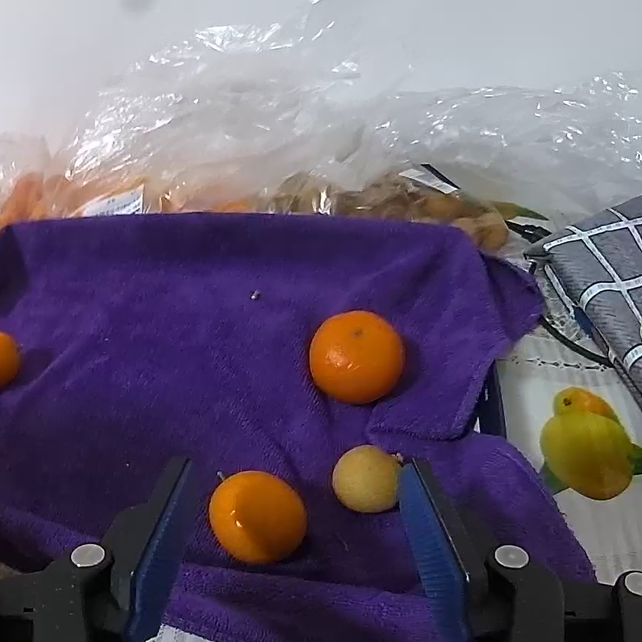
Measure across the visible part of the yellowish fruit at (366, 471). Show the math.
Actual size ≈ 2.4 cm
Edge pixels: (361, 513), (370, 445)
Size in the image = √((370 - 361)² + (513 - 445)²) = 69 px
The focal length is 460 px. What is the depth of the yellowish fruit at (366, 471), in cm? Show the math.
Depth = focal length × actual size / size in the image = 460 × 2.4 / 69 = 16.0 cm
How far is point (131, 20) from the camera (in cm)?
28.7
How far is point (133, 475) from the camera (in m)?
0.177
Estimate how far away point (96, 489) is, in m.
0.171
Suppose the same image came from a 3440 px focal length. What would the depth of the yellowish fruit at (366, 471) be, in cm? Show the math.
Depth = focal length × actual size / size in the image = 3440 × 2.4 / 69 = 119.7 cm
